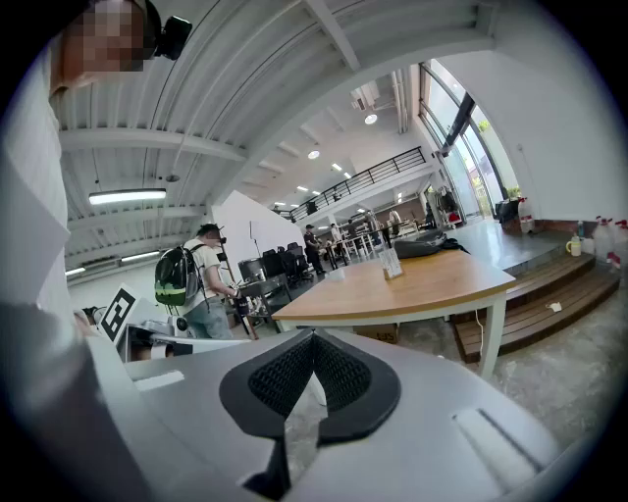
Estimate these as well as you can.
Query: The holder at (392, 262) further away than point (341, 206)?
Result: no
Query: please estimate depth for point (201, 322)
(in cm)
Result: That's 98.8 cm.
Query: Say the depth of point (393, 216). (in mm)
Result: Approximately 2007 mm.
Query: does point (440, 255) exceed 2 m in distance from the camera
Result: no
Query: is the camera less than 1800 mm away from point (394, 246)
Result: yes
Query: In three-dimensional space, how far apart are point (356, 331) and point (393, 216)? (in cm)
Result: Just about 168.2 cm.
